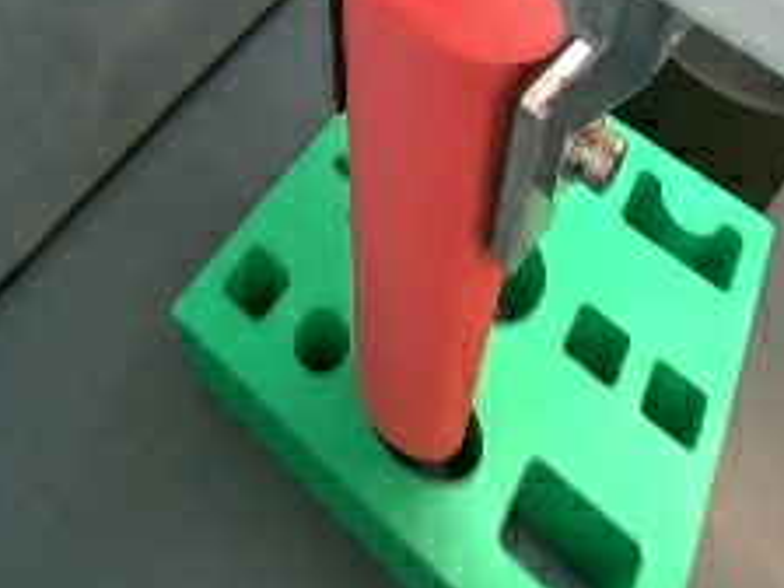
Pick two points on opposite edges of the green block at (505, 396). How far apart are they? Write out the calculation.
True size ≈ 23.9 cm
Endpoints: (372, 550), (699, 175)
Size in pixels = √((699 − 372)² + (550 − 175)²) = 498 px
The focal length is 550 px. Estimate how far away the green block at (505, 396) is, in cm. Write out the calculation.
Depth = focal length × true size / size in pixels = 550 × 23.9 / 498 = 26.4 cm
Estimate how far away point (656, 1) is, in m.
0.09
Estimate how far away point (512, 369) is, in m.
0.25
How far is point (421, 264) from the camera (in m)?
0.15
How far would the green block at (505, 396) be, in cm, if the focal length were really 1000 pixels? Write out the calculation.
Depth = focal length × true size / size in pixels = 1000 × 23.9 / 498 = 48.0 cm
